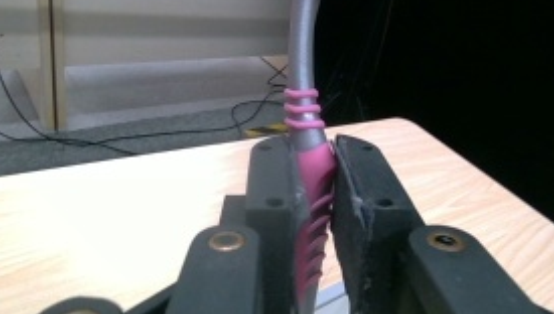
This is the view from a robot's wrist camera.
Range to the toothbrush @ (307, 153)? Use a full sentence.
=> The camera's distance to the toothbrush @ (307, 153) comes out to 10 cm.
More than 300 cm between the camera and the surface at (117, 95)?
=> No
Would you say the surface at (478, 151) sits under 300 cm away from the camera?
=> Yes
